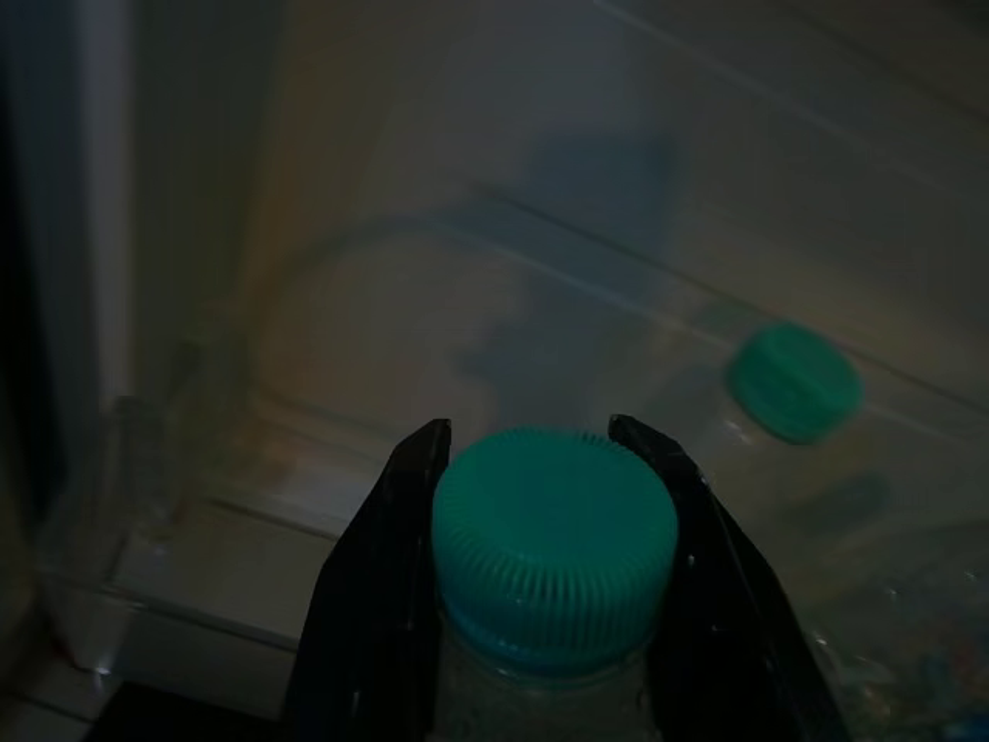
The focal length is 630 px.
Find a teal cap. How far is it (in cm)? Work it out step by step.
Position in the image: (553, 524)
Opposite edges: (533, 673), (568, 432)
Span in pixels = sqrt((568 - 533)**2 + (673 - 432)**2) = 244 px
True span ~ 2.8 cm
Depth = focal length * true span / span in pixels = 630 * 2.8 / 244 = 7.2 cm
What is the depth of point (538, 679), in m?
0.069
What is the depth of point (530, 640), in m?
0.065
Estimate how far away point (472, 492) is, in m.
0.071
